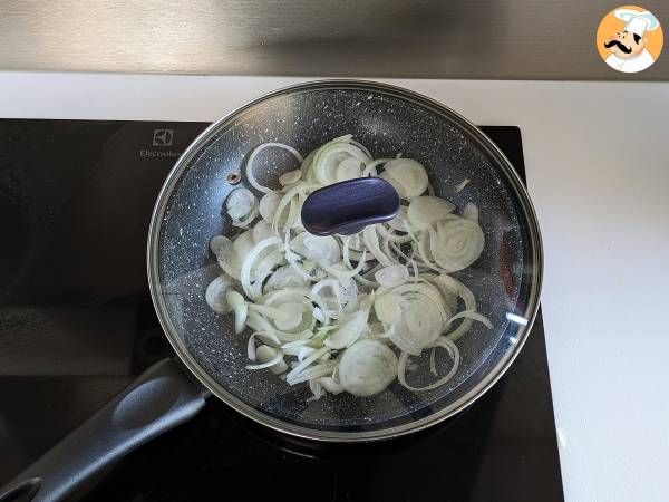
- am i right that the navy blue lid knob is further from camera than the transparent glass lid seen at <384, 138>
- no
- Next, the distance between the pan rim seen at <345, 434> and the transparent glass lid seen at <384, 138>.
- 24.0 cm
- How far away from the viewer does the surface at <105, 216> sit?
- 80.2 cm
- What's the distance to the glass lid seen at <356, 288> from the camera position?
- 68.4 cm
- Give me the range from the camera to the pan rim seen at <345, 434>.
- 64.1 cm
- What's the 3D distance the navy blue lid knob seen at <350, 206> to the glass lid seen at <356, 288>?
- 7.4 cm
- the camera and the surface at <104, 142> more than 100 cm apart?
- no
- How far away from the viewer does the surface at <616, 77> sit?
- 90.2 cm
